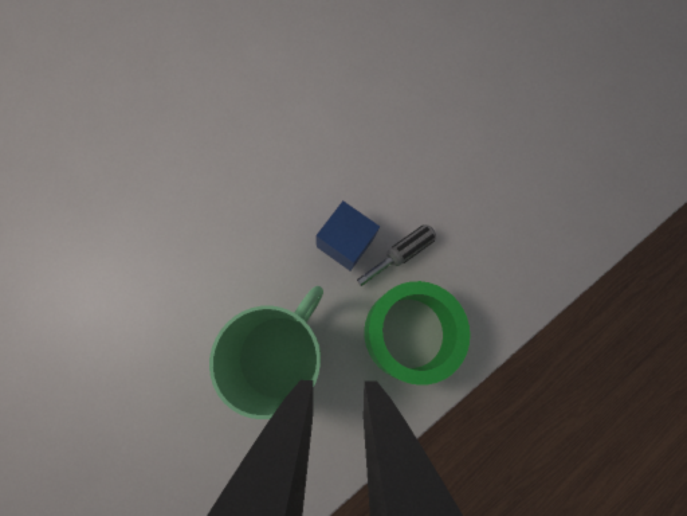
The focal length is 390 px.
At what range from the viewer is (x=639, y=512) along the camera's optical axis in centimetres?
125.2

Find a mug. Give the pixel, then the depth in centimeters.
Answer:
(265, 356), 42.1 centimeters

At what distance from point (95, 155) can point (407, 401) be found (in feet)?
1.516

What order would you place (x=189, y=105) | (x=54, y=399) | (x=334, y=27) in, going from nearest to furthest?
(x=54, y=399)
(x=189, y=105)
(x=334, y=27)

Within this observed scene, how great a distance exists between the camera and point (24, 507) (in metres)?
0.381

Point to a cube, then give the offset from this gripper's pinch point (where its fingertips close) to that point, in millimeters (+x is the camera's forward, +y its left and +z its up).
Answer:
(346, 235), offset (292, -5, 66)

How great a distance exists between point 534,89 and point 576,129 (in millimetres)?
76

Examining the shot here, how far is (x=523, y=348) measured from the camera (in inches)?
53.14

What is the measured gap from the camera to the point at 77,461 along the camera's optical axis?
393mm

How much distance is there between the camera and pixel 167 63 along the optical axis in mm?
498

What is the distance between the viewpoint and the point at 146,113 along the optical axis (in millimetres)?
482

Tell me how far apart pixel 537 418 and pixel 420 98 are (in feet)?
3.997

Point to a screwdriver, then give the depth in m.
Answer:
(403,251), 0.436 m

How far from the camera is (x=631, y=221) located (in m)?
0.484

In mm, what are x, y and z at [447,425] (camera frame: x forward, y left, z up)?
(1281, -343, -551)

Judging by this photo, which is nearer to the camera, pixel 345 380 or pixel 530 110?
pixel 345 380

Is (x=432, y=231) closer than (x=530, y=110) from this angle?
Yes

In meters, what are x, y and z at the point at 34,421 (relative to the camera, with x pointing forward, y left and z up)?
(0.399, 0.317, -0.167)

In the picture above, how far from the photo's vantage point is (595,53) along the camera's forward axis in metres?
0.538

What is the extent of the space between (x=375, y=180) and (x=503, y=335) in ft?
0.773
